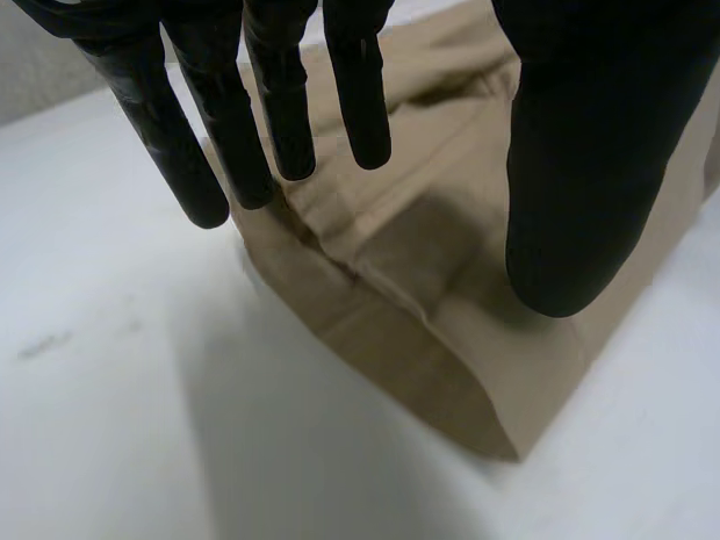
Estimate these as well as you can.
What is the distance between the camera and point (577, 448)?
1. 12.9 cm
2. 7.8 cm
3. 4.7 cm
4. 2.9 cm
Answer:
1.
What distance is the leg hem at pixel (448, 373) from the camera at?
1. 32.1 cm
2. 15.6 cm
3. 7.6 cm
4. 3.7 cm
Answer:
2.
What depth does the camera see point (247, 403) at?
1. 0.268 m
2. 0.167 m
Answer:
2.
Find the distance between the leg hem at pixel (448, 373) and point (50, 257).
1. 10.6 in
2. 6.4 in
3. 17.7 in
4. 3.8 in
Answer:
1.
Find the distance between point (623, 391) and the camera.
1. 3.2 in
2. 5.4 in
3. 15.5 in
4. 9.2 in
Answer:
2.
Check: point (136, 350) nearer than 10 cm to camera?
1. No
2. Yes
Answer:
1.
